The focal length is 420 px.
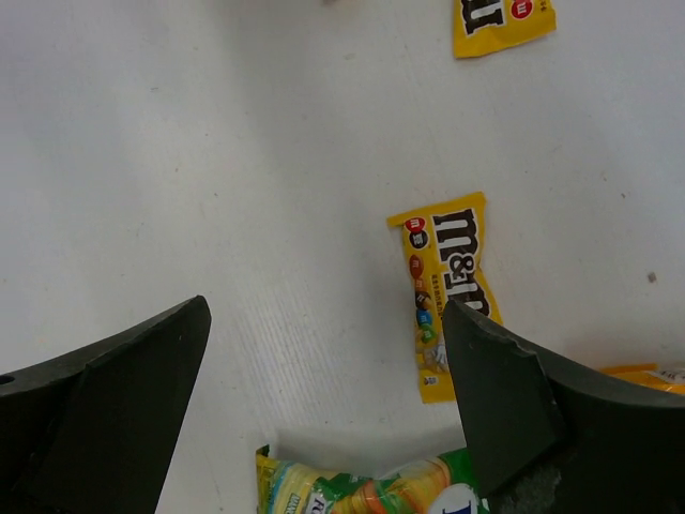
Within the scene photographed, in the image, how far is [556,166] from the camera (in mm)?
277

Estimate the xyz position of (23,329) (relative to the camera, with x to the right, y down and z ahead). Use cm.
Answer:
(-25.1, 5.2, 32.5)

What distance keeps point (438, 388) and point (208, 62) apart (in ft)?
0.950

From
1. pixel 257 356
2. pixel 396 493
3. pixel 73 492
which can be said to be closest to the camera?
pixel 73 492

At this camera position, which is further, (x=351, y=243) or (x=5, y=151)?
(x=5, y=151)

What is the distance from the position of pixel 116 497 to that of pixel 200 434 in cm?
22.8

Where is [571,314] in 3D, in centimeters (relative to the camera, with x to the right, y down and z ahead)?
(14.8, 3.3, 27.0)

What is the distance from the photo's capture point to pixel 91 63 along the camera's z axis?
0.331m

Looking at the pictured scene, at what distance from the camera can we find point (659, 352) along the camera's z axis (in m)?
0.262

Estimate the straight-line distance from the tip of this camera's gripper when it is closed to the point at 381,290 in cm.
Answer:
14.3

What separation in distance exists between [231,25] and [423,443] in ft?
1.095

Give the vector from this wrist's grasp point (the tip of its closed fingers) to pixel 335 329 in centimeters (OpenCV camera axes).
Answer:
(0.1, 2.9, 14.2)

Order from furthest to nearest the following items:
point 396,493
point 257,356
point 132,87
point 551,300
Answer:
point 132,87 > point 257,356 > point 551,300 > point 396,493

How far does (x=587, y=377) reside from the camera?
0.081 meters

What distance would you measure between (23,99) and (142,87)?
0.347ft

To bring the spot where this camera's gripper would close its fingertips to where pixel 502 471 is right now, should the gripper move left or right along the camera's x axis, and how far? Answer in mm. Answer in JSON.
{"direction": "right", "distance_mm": 43}

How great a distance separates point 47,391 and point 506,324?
10.25 inches

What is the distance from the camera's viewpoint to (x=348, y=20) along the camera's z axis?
0.993 feet

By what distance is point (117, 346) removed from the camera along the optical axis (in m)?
0.097

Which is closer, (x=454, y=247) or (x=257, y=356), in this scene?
(x=454, y=247)

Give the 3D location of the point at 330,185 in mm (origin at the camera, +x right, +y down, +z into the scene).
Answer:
(-9, -55, 298)

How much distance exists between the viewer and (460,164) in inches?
11.25

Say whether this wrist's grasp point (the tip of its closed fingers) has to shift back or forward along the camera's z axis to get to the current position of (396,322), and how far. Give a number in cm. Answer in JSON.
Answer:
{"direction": "forward", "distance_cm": 13.7}

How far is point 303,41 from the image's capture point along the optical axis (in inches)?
12.08

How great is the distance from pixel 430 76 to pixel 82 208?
0.920 feet

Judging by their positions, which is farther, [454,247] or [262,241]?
[262,241]

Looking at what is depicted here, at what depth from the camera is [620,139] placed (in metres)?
0.272
